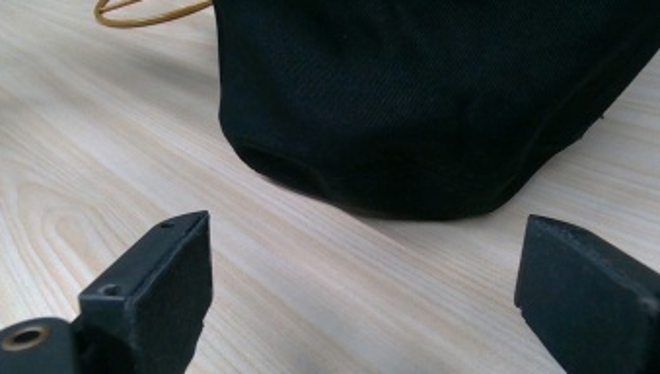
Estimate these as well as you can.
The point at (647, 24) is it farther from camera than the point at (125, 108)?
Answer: No.
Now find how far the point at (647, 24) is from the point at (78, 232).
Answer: My estimate is 233 mm.
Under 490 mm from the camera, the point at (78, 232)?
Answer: Yes.
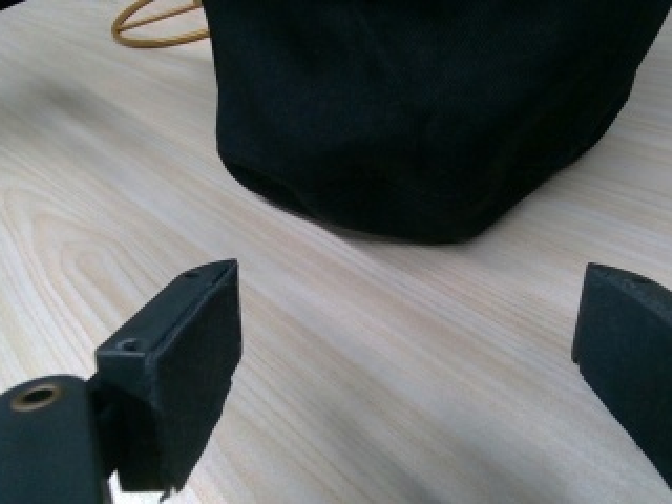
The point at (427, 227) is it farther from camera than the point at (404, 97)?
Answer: Yes.
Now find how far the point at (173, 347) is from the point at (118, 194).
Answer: My estimate is 205 mm.
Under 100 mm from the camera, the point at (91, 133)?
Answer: No.
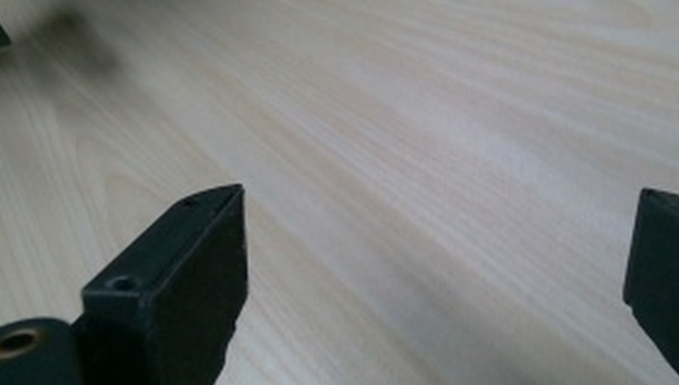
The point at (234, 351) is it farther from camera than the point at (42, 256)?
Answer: No.
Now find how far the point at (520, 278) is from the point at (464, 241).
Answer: My estimate is 20 mm.
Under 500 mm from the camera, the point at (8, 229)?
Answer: Yes.
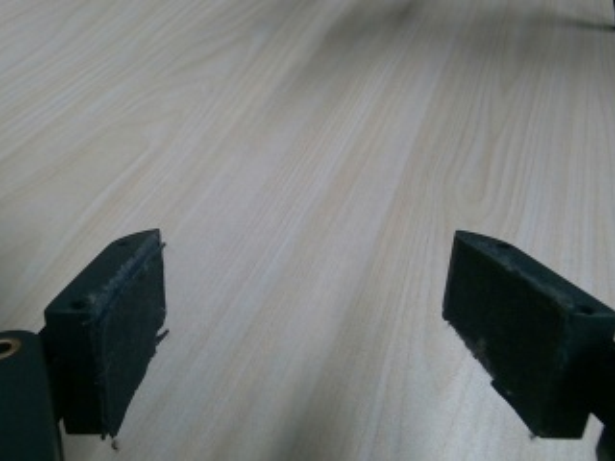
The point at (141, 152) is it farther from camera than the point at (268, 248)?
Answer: Yes.
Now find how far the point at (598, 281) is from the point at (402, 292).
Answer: My estimate is 81 mm.
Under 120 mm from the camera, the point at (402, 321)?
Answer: No.
